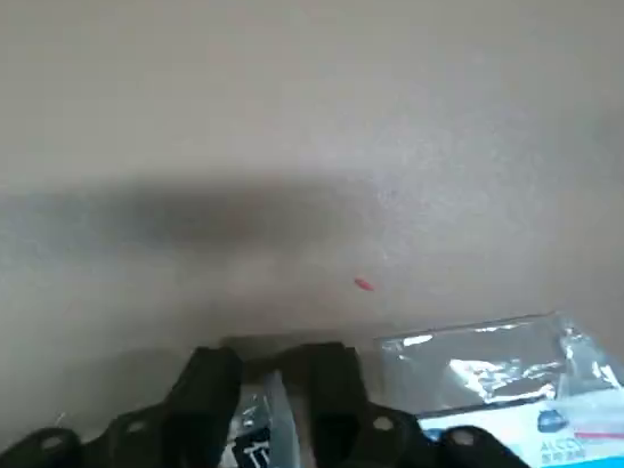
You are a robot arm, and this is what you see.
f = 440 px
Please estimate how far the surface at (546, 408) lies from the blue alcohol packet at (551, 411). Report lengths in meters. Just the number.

0.002

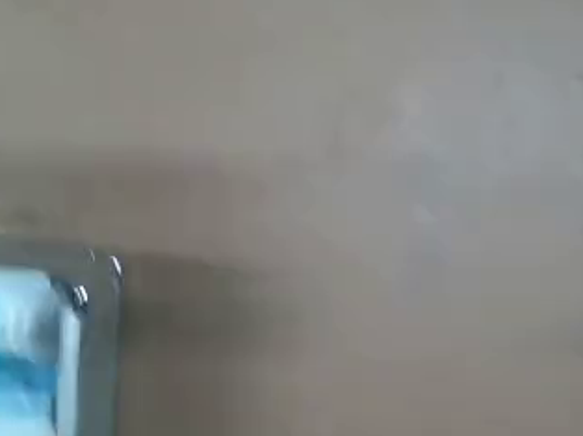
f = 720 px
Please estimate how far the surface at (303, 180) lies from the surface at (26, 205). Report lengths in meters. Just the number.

0.173

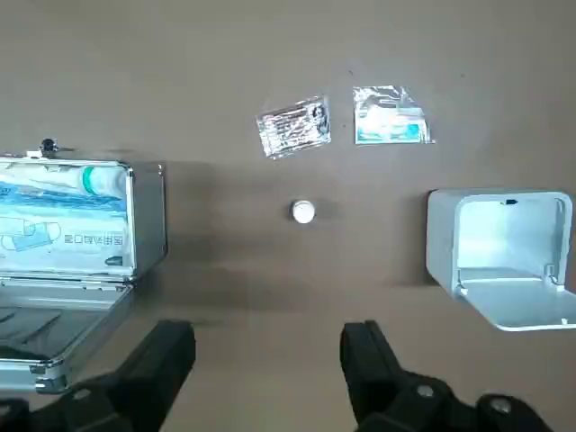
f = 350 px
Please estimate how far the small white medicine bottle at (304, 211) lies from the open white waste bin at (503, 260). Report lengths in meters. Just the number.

0.337

